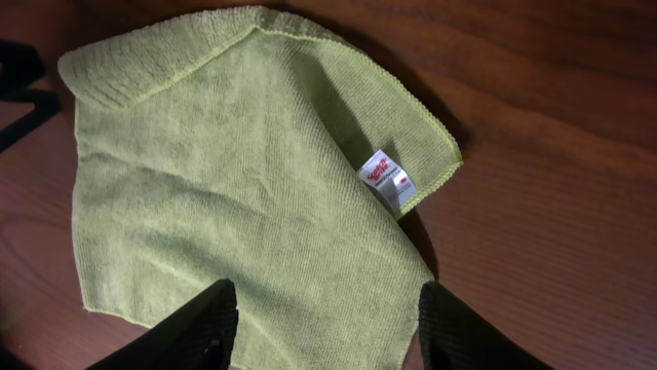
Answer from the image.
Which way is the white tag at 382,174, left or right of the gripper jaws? right
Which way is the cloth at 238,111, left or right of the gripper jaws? left
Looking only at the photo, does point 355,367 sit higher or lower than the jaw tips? lower
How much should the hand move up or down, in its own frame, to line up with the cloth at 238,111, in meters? up 0.023
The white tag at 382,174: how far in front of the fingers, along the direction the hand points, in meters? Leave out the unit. 0.122
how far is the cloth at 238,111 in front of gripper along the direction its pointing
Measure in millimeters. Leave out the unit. 149
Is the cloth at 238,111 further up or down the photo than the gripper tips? up
